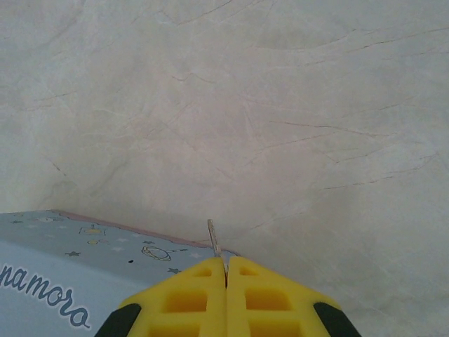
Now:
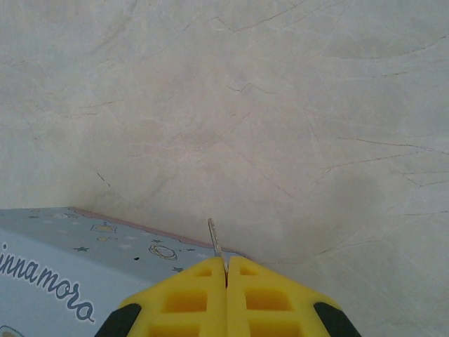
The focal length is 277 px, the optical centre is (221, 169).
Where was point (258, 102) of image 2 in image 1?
[199, 91]
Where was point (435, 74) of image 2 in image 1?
[348, 63]
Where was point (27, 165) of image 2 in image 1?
out of view
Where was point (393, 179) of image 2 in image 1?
[315, 157]
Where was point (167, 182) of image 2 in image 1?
[119, 169]
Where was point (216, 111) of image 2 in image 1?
[162, 101]
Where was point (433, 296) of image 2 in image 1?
[347, 258]
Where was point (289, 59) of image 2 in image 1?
[226, 50]
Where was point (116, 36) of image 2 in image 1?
[68, 29]
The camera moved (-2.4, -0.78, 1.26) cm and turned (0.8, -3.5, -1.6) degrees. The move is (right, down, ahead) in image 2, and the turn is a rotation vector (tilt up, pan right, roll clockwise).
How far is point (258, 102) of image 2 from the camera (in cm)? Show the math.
Same point in image 1: (199, 91)
Lens distortion: small
Without the rotation = (199, 91) rotated by (-0.8, 3.5, 1.6) degrees = (218, 95)
Shift in x = 218 - 258 = -40 px
Pixels from centre = 218 - 221 = -3 px
Depth = (focal length * move right - pixels from centre * move ahead) / shift = (277 * (-2.4) - (-3) * 1.26) / (-40) = (-664.8 - (-3.78)) / (-40) = -661.02 / (-40) = 16.5 cm
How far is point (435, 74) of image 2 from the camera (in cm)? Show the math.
Same point in image 1: (348, 63)
Lens distortion: small
Without the rotation = (348, 63) rotated by (-0.8, 3.5, 1.6) degrees = (371, 68)
Shift in x = 371 - 435 = -64 px
Pixels from centre = 371 - 221 = 150 px
Depth = (focal length * move right - pixels from centre * move ahead) / shift = (277 * (-2.4) - 150 * 1.26) / (-64) = (-664.8 - 189) / (-64) = -853.8 / (-64) = 13.3 cm
